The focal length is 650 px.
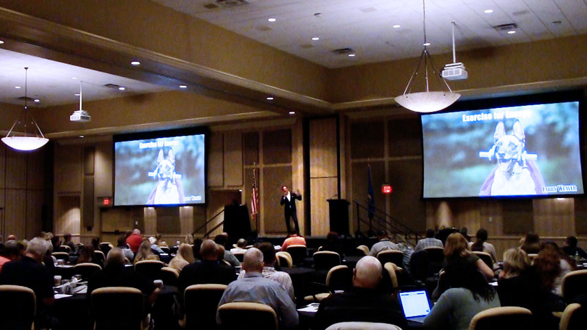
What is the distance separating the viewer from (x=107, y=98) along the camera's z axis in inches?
760

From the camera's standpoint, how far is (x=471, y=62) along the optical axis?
47.6 feet

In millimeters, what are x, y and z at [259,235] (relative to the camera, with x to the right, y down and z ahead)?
(-892, 1865, 17156)

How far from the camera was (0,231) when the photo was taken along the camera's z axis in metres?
19.4

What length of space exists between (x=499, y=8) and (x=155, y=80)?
21.3ft

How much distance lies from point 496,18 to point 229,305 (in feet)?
31.4

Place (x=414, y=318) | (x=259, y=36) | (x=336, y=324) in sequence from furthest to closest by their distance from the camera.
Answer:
(x=259, y=36) → (x=414, y=318) → (x=336, y=324)

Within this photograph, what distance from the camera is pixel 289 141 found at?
17203mm

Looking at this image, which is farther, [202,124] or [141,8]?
[202,124]

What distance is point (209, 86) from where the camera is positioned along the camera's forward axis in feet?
42.1

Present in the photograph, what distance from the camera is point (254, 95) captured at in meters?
13.7

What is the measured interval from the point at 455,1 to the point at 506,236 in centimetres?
598

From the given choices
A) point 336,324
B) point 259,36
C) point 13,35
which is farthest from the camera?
point 259,36

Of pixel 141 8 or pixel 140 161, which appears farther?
pixel 140 161

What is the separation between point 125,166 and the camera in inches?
773

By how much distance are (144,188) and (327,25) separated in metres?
9.12

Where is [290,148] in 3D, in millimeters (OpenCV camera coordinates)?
(-91, -429, 17219)

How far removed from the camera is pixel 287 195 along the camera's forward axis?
1589cm

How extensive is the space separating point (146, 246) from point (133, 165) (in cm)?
1129

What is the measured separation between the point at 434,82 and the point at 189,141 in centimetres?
721

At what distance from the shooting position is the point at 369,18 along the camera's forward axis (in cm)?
1196

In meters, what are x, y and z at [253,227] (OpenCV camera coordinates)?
(-1.06, 1.66, 17.25)

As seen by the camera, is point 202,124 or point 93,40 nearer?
point 93,40
